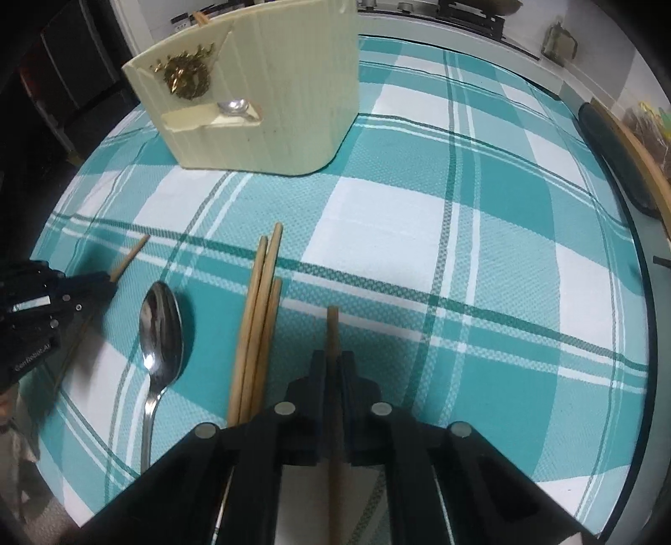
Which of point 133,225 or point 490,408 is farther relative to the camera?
point 133,225

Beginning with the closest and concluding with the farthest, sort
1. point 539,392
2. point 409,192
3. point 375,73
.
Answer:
point 539,392 → point 409,192 → point 375,73

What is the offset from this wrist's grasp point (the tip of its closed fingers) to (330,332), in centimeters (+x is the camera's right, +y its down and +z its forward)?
(-0.2, -1.5, 0.2)

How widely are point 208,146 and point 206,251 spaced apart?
0.086 m

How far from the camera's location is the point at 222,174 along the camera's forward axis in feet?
0.607

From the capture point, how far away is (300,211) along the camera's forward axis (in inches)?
6.44

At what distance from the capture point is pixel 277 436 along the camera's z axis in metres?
0.066

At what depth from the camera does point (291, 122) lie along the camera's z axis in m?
0.130

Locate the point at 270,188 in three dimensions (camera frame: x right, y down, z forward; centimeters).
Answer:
(-4.4, -7.4, 17.4)

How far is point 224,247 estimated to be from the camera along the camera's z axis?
157mm

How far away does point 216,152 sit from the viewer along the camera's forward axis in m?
0.166

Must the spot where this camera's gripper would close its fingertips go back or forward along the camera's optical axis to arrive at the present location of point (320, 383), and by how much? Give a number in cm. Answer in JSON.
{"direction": "back", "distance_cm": 3.4}

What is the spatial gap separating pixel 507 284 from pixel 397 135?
0.151 metres

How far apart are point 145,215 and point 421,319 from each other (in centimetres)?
23.5

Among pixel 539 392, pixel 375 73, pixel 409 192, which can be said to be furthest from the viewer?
pixel 375 73

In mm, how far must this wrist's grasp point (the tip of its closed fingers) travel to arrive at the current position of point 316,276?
48

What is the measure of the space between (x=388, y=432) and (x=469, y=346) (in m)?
0.081

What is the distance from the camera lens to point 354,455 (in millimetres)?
66

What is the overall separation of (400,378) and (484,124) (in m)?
0.267

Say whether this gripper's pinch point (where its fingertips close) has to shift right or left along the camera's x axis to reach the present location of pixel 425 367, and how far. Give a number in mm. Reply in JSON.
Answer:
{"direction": "right", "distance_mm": 47}

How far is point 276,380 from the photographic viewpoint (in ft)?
0.413

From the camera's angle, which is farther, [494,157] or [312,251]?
[494,157]

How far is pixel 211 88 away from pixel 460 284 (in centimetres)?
19.1

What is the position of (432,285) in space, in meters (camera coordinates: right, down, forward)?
(0.058, -0.003, 0.139)

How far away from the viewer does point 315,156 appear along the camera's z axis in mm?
162

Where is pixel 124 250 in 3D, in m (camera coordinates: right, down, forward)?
(-0.178, -0.034, 0.168)

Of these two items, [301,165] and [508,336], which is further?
[301,165]
